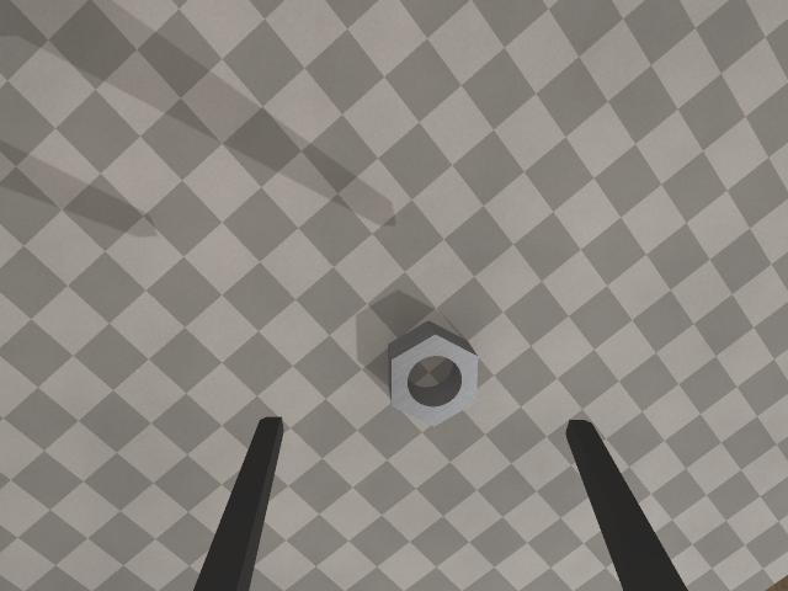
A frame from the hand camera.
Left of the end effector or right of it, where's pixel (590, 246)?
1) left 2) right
2
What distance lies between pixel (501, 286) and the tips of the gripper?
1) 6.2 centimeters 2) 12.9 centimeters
1
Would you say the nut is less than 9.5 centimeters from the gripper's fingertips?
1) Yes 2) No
1
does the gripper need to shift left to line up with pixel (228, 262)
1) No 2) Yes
2
